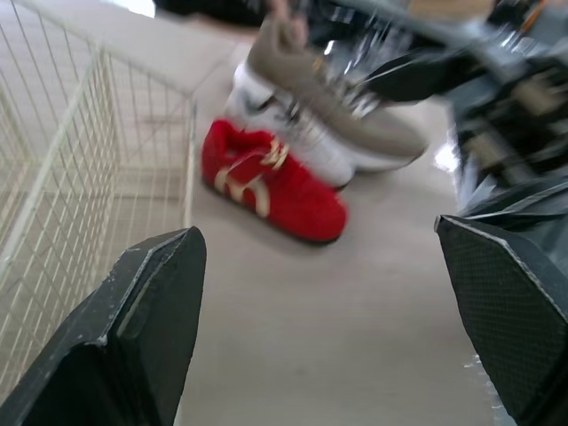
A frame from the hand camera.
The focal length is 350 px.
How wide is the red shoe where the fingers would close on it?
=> 6.5 cm
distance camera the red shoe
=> 33.7 cm
